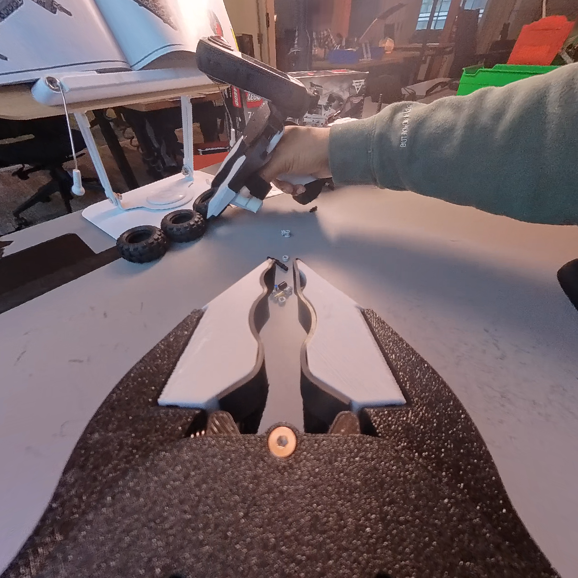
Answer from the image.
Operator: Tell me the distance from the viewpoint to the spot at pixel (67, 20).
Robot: 0.225 meters.
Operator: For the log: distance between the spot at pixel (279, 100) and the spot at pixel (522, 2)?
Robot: Around 5.556 meters.
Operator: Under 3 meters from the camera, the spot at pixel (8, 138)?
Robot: yes
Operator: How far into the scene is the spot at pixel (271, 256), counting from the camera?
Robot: It's roughly 0.305 meters from the lens.
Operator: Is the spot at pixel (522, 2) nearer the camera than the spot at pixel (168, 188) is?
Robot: no
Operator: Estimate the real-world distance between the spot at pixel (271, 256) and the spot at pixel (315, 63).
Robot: It comes to 3.342 meters.
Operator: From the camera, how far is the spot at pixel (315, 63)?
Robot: The spot at pixel (315, 63) sits about 2.621 meters away.
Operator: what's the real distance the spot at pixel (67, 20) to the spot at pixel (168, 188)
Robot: They're about 0.212 meters apart.
